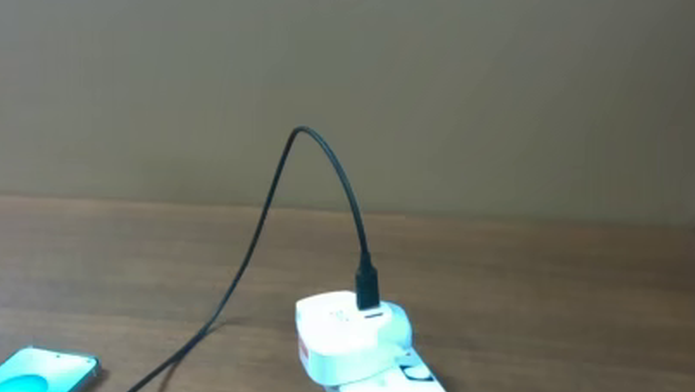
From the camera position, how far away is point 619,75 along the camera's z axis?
1.853ft

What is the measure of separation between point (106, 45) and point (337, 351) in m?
0.46

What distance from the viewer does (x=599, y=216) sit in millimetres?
625

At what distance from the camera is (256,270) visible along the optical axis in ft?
1.72

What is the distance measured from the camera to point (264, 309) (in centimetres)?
46.4

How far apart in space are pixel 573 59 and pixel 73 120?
1.817ft

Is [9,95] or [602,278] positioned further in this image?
[9,95]

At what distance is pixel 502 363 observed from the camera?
399 mm

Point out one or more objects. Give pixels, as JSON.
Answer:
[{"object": "charger cable", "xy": [252, 249]}]

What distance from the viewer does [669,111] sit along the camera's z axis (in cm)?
57.2

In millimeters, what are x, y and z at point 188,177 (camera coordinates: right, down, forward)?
(-188, -22, 665)

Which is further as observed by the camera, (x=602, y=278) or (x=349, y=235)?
(x=349, y=235)

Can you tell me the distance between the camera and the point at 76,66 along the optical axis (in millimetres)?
630

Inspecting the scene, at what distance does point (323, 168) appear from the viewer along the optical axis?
0.64 meters

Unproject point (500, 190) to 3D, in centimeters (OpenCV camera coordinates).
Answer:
(17.1, -0.5, 62.7)

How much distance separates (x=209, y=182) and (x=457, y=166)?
289 mm

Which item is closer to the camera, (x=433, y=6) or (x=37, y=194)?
(x=433, y=6)

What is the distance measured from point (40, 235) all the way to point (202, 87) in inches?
9.25
